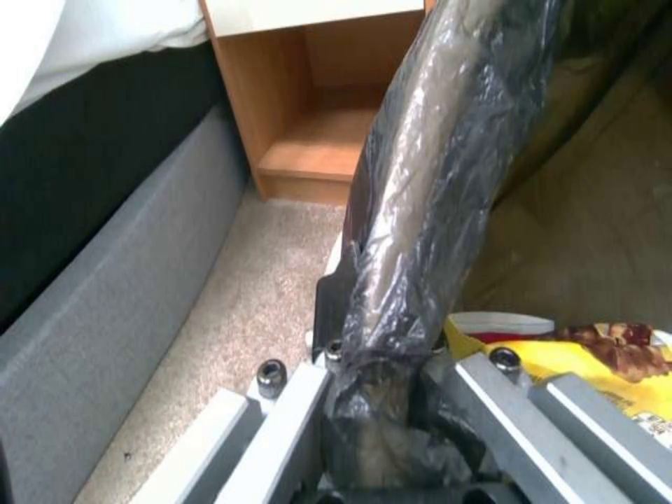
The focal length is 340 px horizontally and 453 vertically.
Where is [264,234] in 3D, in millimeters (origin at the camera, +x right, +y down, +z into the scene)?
(-162, -33, 773)

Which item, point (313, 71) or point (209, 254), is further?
point (313, 71)

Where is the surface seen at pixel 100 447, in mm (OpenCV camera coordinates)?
(-366, 225, 528)

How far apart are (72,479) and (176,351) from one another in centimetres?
19.7

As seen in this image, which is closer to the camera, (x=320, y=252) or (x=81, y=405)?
(x=81, y=405)

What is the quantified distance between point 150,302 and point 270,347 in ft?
0.698

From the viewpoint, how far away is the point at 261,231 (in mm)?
782

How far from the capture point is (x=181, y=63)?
1.977 ft

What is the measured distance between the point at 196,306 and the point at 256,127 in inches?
12.62

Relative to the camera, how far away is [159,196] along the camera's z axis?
0.582 meters

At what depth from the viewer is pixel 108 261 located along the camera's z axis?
1.658 feet

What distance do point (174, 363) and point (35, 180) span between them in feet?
0.995

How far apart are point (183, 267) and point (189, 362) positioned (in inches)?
5.27

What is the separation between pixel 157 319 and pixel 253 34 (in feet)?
1.564

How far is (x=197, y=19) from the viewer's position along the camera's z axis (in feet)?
1.948

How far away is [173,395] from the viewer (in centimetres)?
57.9

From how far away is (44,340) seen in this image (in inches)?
17.20

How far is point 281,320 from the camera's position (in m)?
0.626

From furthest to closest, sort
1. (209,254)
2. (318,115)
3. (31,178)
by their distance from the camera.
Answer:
(318,115) → (209,254) → (31,178)

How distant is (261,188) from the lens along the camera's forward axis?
0.829m

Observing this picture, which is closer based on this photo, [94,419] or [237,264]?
[94,419]

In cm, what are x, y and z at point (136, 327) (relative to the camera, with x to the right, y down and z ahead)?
(-33.0, 9.1, 56.5)

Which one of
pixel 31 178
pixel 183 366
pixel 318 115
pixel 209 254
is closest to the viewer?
pixel 31 178
